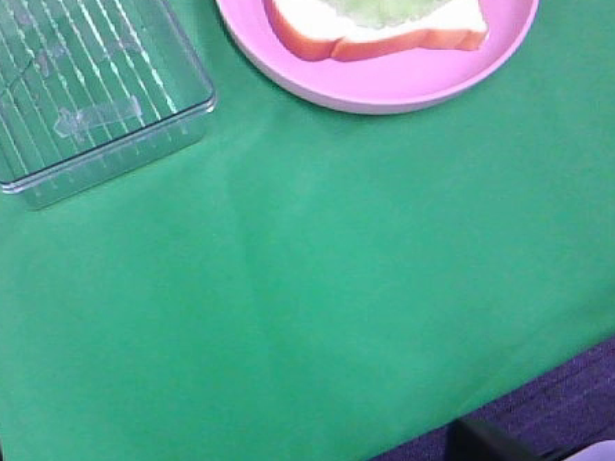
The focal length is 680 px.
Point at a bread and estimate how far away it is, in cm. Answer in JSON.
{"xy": [311, 28], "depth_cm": 42.8}
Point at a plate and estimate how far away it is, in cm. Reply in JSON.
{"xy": [415, 79], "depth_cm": 43.8}
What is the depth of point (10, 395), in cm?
38.4
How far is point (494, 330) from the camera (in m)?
0.405
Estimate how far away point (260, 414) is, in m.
0.387
